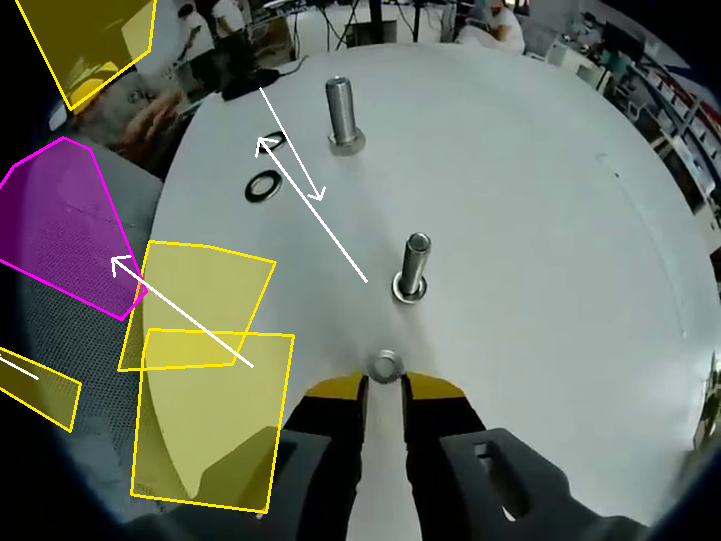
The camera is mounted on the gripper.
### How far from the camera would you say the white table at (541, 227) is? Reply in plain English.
From where the picture was taken, the white table at (541, 227) is about 0.154m away.

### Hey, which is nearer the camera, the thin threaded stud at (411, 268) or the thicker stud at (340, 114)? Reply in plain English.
Of the thin threaded stud at (411, 268) and the thicker stud at (340, 114), the one in front from the camera's view is the thin threaded stud.

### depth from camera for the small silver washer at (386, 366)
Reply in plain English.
In camera coordinates, the small silver washer at (386, 366) has a depth of 0.124m.

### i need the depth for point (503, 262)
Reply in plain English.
From the look of it, point (503, 262) is 0.144m from the camera.

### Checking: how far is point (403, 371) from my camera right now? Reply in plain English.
Looking through the camera, point (403, 371) is about 0.123m away.

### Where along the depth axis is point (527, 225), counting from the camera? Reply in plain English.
From the look of it, point (527, 225) is 0.154m from the camera.

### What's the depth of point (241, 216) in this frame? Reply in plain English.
Along the camera's viewing axis, point (241, 216) is 0.170m out.

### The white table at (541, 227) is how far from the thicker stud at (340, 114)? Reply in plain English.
A string stretched from the thicker stud at (340, 114) to the white table at (541, 227) would measure 0.180m.

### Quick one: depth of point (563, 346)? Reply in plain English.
The distance from the camera to point (563, 346) is 0.119m.

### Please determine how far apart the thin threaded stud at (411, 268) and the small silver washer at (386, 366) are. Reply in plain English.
A straight line from the thin threaded stud at (411, 268) to the small silver washer at (386, 366) would be 0.060m long.

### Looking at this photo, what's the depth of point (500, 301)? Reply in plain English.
Point (500, 301) appears at a camera distance of 0.135m.

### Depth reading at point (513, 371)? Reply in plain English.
In camera coordinates, point (513, 371) has a depth of 0.117m.

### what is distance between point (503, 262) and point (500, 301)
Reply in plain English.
The distance from point (503, 262) to point (500, 301) is 0.028m.

